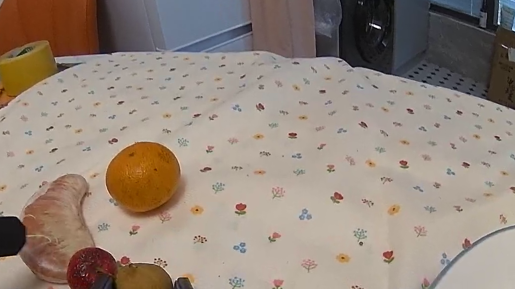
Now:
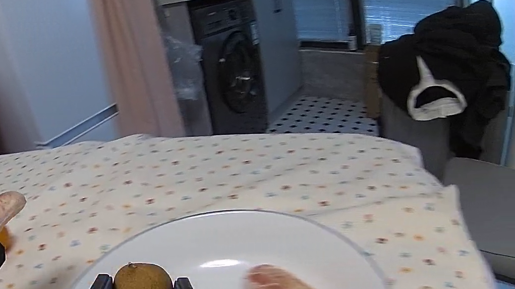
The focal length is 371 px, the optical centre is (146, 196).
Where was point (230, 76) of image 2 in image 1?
[364, 21]
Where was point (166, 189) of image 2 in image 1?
[415, 150]
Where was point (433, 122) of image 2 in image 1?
out of view
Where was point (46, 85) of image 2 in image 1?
out of view
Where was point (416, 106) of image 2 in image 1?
out of view
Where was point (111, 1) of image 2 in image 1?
out of view
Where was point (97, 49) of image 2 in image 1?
out of view
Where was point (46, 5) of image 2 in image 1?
out of view
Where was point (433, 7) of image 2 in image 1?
out of view
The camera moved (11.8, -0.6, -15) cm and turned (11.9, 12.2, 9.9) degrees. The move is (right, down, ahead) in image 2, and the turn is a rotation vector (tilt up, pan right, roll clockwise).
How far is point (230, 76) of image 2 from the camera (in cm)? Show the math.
In image 1: (364, 21)
Lens distortion: too large to triangulate
Depth by eye: about 175.1 cm
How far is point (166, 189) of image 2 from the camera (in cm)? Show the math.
In image 1: (415, 150)
Lens distortion: too large to triangulate
Depth by eye: about 40.6 cm
